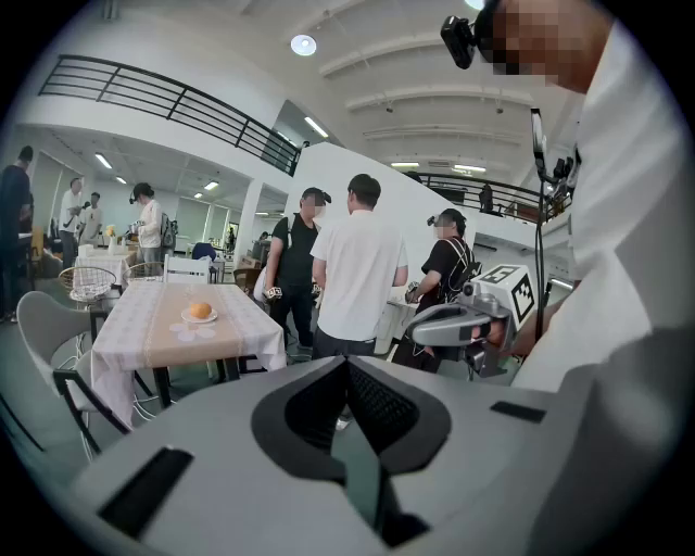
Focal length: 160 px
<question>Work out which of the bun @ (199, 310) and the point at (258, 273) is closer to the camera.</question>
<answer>the bun @ (199, 310)</answer>
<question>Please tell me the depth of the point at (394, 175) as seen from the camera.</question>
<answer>2.46 m</answer>
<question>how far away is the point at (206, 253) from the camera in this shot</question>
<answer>2.36 m</answer>
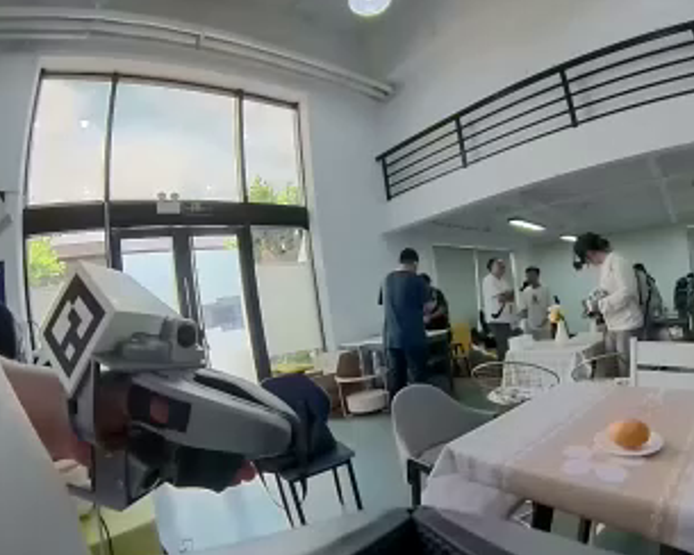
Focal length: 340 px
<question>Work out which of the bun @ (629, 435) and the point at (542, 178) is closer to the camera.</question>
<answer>the bun @ (629, 435)</answer>
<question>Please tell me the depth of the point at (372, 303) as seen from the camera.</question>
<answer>5.15 m</answer>
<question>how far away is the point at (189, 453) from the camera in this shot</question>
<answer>0.21 m</answer>
